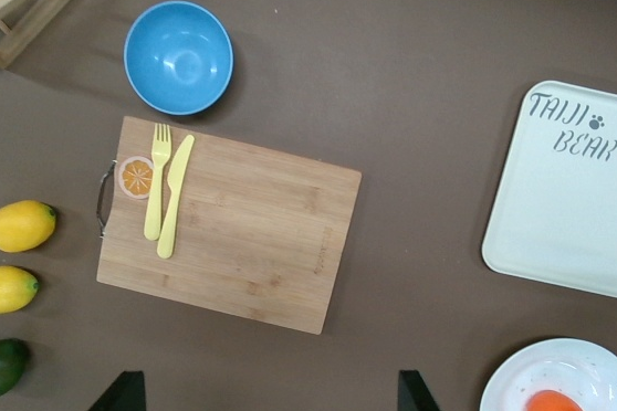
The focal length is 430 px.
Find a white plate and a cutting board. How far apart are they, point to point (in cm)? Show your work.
White plate: at (567, 227), depth ≈ 59.4 cm
Cutting board: at (265, 213), depth ≈ 59.0 cm
Gap in the image plane ≈ 42.1 cm
Depth gap = 59.4 - 59.0 = 0.4 cm
Distance = √(gap in the image plane² + depth gap²) = √(42.1² + 0.4²) = 42.1 cm
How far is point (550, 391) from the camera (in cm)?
62.3
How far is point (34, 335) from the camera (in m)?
0.638
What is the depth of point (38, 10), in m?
0.561
